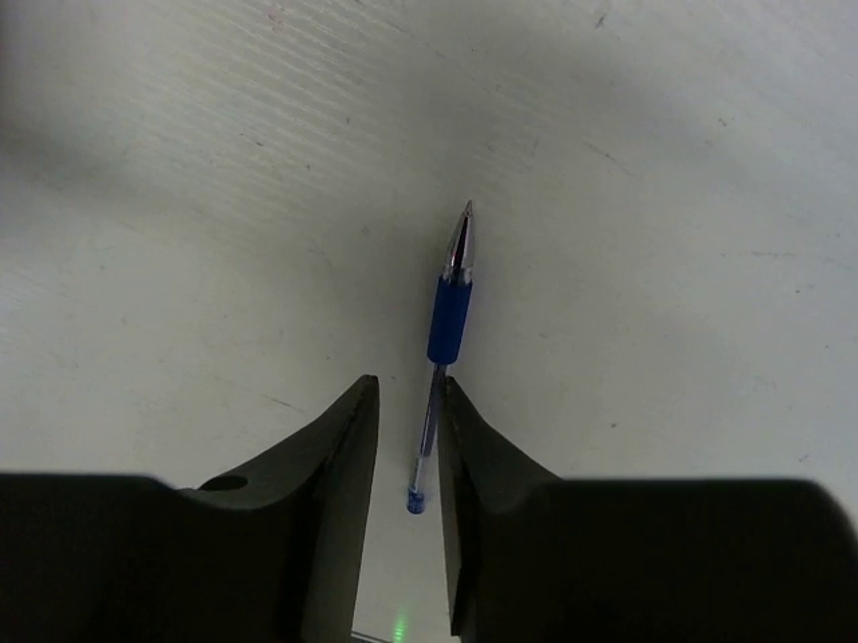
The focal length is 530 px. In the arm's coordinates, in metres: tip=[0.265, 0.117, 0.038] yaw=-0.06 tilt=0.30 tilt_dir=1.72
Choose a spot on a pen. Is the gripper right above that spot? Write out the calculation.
Pen: pixel (451, 315)
Where the gripper would land: (416, 328)
Error right in the picture ≈ 0.011 m
Error up in the picture ≈ 0.009 m
Picture right, in the arm's axes = (cos(yaw), sin(yaw)) = (cos(-0.06), sin(-0.06)) = (0.998, -0.060)
Picture up, in the arm's axes = (-sin(yaw), cos(yaw)) = (0.060, 0.998)
Move = error right · picture right + error up · picture up = 0.011 · (0.998, -0.060) + 0.009 · (0.060, 0.998) = (0.012, 0.008) m
New position = tip + move = (0.265, 0.117) + (0.012, 0.008) = (0.277, 0.125) m
Distance to move = √(0.012² + 0.008²) = 0.014 m
Lined up (within 0.02 m)? 0.014 < 0.02, so yes
